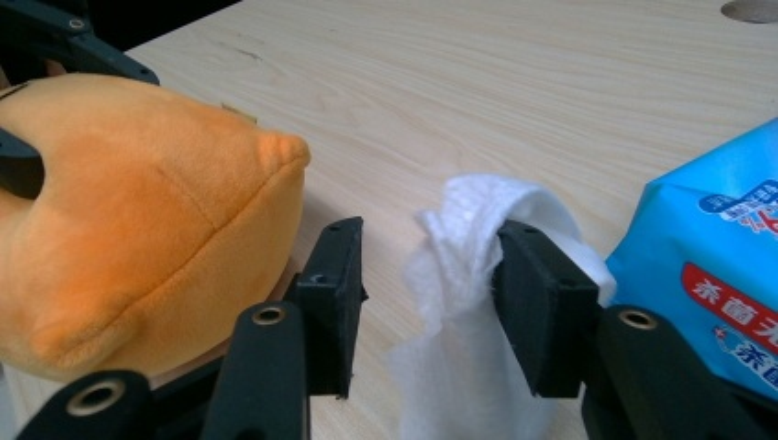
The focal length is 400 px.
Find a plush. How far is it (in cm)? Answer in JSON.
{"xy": [147, 244], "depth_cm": 12.2}
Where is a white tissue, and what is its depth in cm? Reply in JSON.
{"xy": [468, 400], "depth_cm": 9.9}
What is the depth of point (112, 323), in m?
0.114
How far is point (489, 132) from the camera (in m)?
0.254
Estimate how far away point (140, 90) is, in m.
0.148
